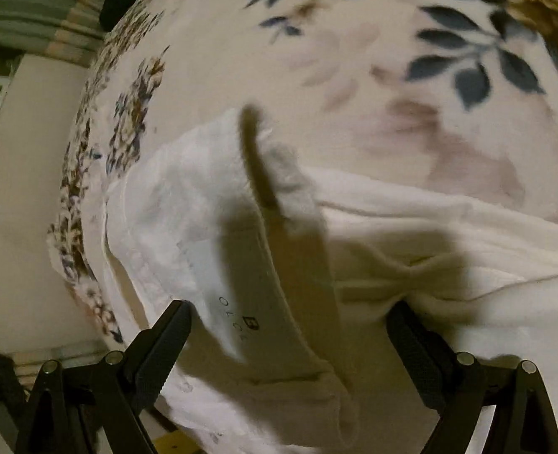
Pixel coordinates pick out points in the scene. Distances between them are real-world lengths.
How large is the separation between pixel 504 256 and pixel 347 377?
0.098 meters

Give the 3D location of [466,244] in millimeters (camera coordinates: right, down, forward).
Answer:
(81, 7, 89)

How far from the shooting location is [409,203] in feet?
0.348

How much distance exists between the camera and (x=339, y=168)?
131 mm

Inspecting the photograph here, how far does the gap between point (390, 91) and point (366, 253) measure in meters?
0.088

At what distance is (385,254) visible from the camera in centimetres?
11.1

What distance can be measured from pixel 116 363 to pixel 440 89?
0.182 metres

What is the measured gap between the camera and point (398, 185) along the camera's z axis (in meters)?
0.110

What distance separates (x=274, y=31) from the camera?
0.544ft

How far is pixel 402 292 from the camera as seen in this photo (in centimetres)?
10.4

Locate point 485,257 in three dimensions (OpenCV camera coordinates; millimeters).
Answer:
(88, 13, 83)

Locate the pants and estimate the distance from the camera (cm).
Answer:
[477, 282], 8.4 cm

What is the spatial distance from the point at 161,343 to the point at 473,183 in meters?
0.148

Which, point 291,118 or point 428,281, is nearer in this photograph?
point 428,281

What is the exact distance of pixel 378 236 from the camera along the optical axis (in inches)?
4.47

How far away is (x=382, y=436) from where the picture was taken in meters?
0.105

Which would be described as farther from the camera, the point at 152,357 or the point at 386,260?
the point at 386,260

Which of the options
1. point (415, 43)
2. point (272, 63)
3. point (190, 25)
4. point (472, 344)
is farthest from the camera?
point (190, 25)
